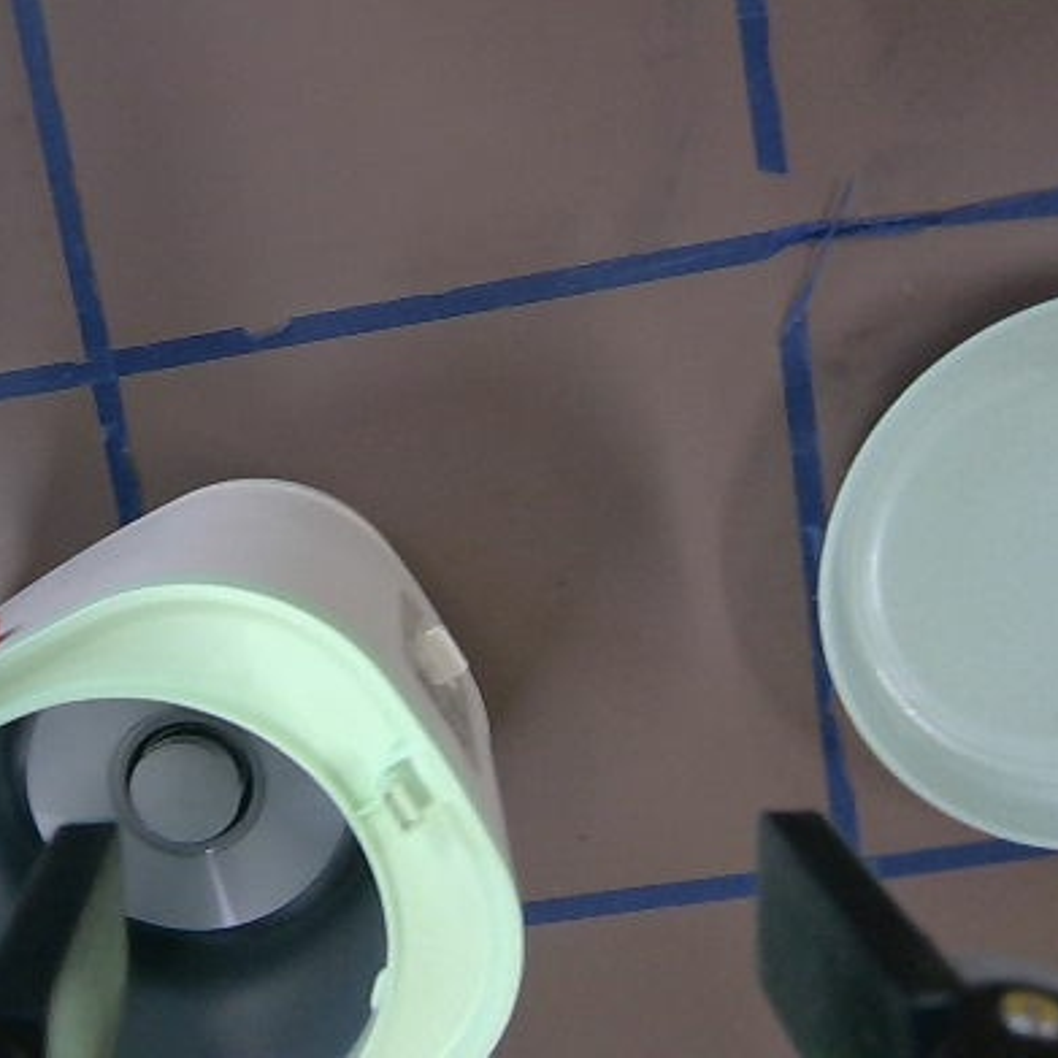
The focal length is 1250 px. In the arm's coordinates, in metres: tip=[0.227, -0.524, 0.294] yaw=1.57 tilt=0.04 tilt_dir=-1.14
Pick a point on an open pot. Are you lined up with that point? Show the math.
Open pot: pixel (179, 799)
Where the gripper would land: (409, 479)
Offset right in the image ≈ -0.080 m
Offset up in the image ≈ -0.101 m
Image right, in the arm's axes = (cos(yaw), sin(yaw)) = (cos(1.57), sin(1.57)) = (0.001, 1.000)
Image up, in the arm's axes = (-sin(yaw), cos(yaw)) = (-1.000, 0.001)
Move = offset right · image right + offset up · image up = -0.080 · (0.001, 1.000) + (-0.101) · (-1.000, 0.001) = (0.101, -0.080) m
Target = tip + move = (0.227, -0.524) + (0.101, -0.080) = (0.328, -0.604) m
Distance to move = √(0.101² + (-0.080)²) = 0.129 m
Lined up (within 0.02 m)? 0.129 ≥ 0.02, so no
